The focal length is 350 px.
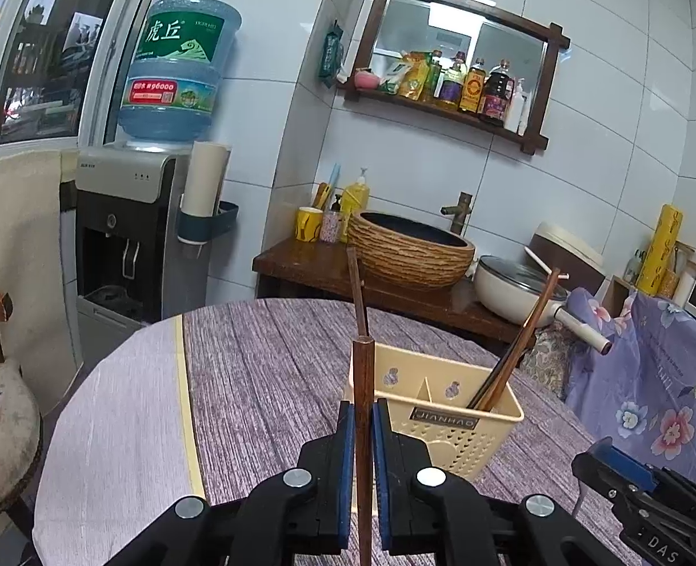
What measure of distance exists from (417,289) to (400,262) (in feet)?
0.314

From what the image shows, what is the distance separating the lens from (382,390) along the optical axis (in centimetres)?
30.1

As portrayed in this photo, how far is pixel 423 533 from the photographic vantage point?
6.0cm

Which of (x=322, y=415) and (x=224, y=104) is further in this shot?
(x=224, y=104)

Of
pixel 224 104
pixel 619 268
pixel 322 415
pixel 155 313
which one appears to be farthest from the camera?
pixel 619 268

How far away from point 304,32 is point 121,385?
0.902 meters

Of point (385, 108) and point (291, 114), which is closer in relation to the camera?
point (291, 114)

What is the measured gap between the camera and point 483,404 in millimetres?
281

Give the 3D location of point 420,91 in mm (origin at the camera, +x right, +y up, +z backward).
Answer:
(233, 649, -1038)

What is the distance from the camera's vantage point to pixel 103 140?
0.772m

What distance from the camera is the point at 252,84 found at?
0.822 m

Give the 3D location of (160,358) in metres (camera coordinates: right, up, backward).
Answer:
(-0.256, -0.096, -0.421)

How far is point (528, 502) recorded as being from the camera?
0.193ft

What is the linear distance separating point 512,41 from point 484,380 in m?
1.315

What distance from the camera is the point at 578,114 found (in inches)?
39.95

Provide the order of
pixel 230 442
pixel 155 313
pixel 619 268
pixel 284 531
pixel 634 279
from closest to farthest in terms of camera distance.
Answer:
pixel 284 531 → pixel 230 442 → pixel 155 313 → pixel 634 279 → pixel 619 268

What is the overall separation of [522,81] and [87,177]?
1.405 m

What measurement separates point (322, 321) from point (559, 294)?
658 millimetres

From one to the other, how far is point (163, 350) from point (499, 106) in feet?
3.758

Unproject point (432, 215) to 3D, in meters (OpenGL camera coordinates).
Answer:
(0.304, 0.249, -1.242)

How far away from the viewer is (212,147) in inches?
26.90

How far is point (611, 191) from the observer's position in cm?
107.3

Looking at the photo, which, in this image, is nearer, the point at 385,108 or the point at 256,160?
the point at 256,160
